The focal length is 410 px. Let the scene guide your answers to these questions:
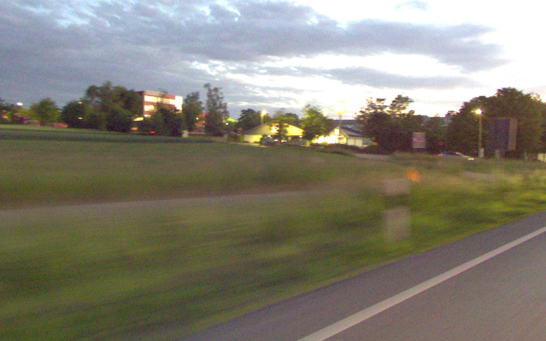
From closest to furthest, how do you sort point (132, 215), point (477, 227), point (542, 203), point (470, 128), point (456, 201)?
point (132, 215) → point (477, 227) → point (456, 201) → point (542, 203) → point (470, 128)

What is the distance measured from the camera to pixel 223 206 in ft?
28.1

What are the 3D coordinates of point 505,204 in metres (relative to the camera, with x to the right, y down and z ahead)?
(6.48, 0.91, 12.19)

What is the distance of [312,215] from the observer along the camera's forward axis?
337 inches

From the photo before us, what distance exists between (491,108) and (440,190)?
71.5 metres

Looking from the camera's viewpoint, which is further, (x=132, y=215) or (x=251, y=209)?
(x=251, y=209)

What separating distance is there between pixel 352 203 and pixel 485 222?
3086 millimetres

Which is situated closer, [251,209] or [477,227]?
[251,209]

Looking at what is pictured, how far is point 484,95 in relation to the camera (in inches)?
3031

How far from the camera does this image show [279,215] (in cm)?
821

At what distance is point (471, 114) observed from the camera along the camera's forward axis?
7755 centimetres

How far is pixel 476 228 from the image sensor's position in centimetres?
878

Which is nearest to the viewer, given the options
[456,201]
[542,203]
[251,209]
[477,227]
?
[251,209]

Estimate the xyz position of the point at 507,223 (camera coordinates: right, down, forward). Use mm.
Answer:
(5071, 1102, 9500)

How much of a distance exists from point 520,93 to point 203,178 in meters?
78.9

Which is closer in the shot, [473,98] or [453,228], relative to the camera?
[453,228]

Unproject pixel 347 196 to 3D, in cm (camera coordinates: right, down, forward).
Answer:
(173, 58, 995)

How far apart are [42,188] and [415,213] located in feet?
31.3

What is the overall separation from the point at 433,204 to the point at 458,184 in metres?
2.24

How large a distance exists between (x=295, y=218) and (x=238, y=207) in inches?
45.2

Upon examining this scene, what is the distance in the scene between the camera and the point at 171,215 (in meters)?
6.68

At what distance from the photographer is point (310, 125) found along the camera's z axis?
8038 centimetres

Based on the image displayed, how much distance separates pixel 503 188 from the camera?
56.6 feet
